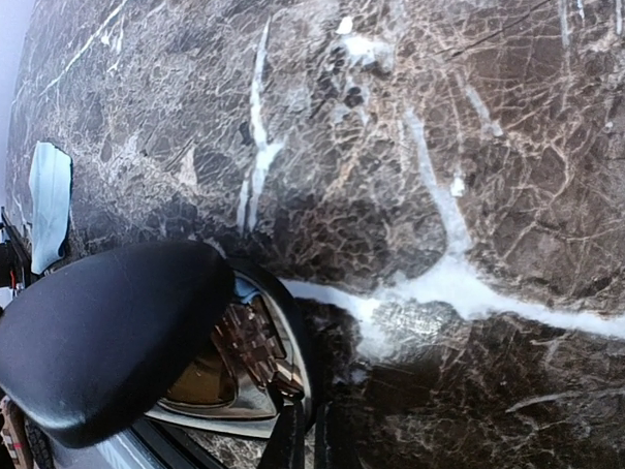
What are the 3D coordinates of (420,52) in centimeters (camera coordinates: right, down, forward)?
(2.7, -4.6, 7.8)

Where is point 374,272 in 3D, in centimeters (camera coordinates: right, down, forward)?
(1.6, 1.0, 9.0)

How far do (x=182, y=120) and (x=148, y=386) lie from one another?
0.104m

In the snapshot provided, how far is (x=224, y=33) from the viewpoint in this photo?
0.381ft

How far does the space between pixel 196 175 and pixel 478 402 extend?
0.119 m

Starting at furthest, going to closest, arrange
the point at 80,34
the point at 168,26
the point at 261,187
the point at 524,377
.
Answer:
the point at 80,34
the point at 168,26
the point at 261,187
the point at 524,377

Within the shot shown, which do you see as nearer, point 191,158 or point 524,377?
point 524,377

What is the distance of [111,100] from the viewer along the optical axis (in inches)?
6.76

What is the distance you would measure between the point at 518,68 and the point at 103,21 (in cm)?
25.0

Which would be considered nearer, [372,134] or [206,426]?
[372,134]

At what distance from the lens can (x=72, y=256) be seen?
218mm

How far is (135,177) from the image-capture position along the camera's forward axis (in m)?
0.154

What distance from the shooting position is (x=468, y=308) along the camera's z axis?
76 mm

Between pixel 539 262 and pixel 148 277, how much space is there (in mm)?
95

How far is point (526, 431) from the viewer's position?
0.067 metres

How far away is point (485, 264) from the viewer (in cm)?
7.4

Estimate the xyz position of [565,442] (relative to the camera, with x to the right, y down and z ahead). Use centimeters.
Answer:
(6.3, 5.1, 6.1)

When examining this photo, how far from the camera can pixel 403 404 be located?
3.40 inches

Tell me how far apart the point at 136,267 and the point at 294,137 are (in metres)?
0.058

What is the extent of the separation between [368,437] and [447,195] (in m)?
0.072

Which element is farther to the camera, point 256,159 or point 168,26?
point 168,26

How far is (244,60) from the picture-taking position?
11.1 cm

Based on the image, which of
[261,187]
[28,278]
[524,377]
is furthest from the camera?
[28,278]
